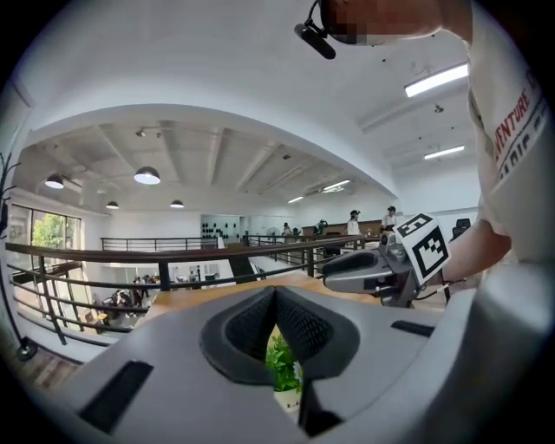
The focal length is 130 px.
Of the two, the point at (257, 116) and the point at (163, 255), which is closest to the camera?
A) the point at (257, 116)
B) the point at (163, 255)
B)
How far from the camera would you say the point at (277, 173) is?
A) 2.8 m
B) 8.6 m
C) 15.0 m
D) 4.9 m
D)
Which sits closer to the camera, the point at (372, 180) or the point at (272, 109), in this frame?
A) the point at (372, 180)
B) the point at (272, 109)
B)
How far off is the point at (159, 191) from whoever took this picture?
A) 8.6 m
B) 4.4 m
B)
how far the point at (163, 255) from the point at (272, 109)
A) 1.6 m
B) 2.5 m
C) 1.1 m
A)
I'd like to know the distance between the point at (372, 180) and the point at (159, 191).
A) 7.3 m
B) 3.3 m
A)
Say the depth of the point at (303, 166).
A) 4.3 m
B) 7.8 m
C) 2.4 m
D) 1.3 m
A)
